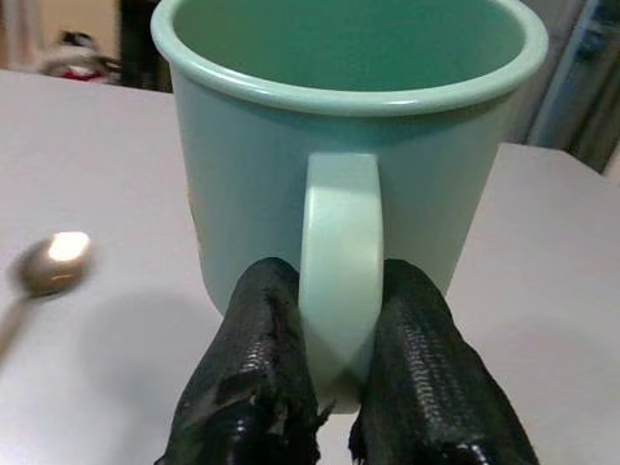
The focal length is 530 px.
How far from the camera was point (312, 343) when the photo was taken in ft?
0.251

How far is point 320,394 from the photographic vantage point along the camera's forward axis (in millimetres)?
80

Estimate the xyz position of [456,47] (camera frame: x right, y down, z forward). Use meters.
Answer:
(0.038, -0.048, 0.138)

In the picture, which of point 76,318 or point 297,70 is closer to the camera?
point 297,70

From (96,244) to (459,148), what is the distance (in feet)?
1.064

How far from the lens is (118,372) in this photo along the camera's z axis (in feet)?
0.915

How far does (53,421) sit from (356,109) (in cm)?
23.5

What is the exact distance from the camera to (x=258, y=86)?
0.284 feet

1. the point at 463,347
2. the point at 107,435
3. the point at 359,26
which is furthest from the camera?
the point at 107,435

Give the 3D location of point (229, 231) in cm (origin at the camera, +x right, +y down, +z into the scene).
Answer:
(-1.8, 0.0, 11.8)

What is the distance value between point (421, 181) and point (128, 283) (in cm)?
28.2

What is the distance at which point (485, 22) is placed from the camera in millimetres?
126

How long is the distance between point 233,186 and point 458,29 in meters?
0.073

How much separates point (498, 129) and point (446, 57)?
4.5 cm

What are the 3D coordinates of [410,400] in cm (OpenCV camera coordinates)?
(1.2, 2.0, 6.2)

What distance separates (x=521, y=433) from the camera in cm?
6.3

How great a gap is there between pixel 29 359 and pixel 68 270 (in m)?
0.076

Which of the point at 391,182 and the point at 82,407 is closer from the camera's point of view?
the point at 391,182

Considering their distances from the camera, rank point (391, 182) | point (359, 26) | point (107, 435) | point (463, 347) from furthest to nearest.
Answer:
point (107, 435)
point (359, 26)
point (391, 182)
point (463, 347)

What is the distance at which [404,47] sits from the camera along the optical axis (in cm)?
14.9

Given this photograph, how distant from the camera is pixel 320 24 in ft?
0.476

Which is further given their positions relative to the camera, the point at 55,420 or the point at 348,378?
the point at 55,420

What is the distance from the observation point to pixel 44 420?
0.245m
